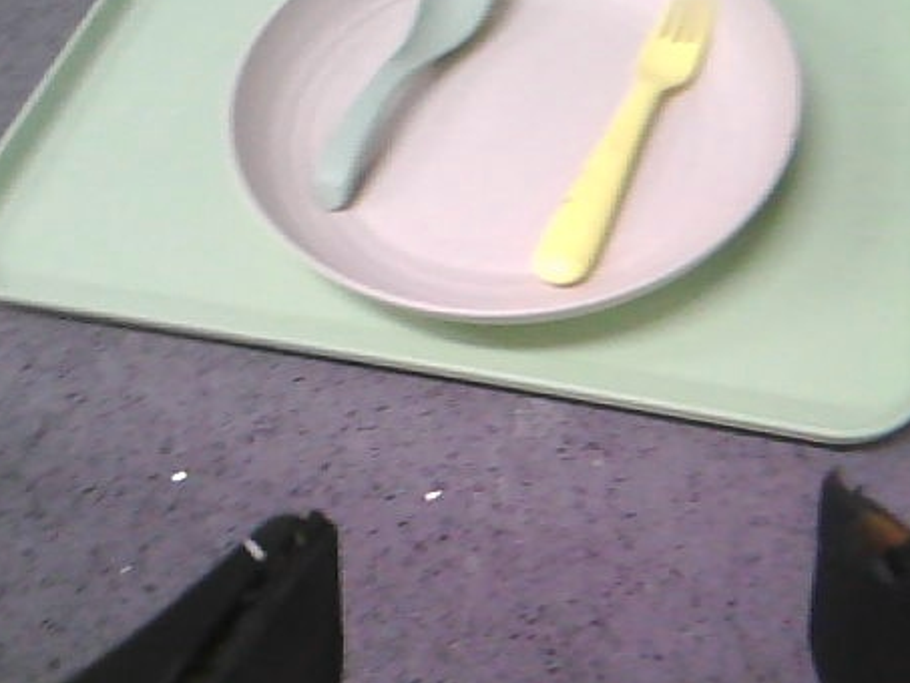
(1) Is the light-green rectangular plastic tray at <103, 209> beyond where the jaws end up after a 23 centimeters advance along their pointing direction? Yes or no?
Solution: yes
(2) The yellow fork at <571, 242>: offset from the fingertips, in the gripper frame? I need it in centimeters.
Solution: right by 0.3 centimeters, then down by 3.5 centimeters, then forward by 25.4 centimeters
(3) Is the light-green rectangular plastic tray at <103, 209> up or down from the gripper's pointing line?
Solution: down
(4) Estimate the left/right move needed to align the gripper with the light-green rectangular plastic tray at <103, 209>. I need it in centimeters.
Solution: left by 18.8 centimeters
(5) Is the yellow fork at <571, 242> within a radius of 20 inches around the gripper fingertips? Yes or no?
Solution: yes
